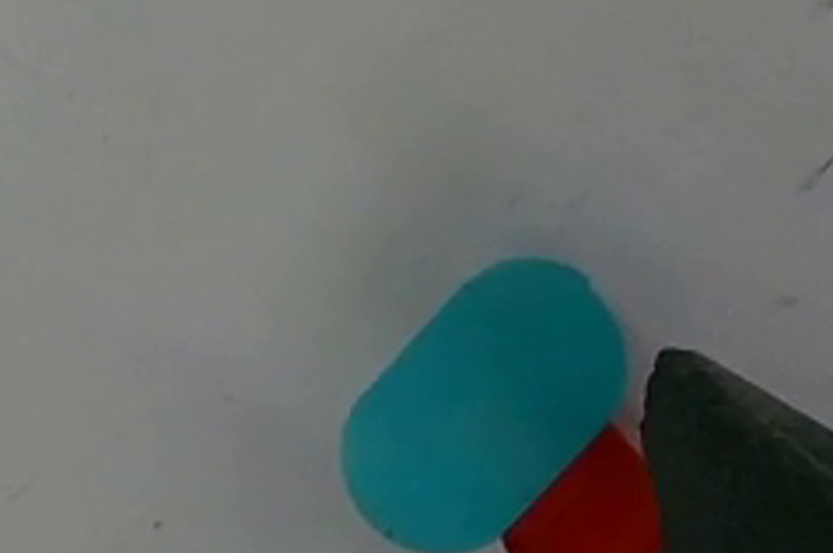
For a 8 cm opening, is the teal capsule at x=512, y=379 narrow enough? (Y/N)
Y.

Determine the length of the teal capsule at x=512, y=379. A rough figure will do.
About 6 cm.

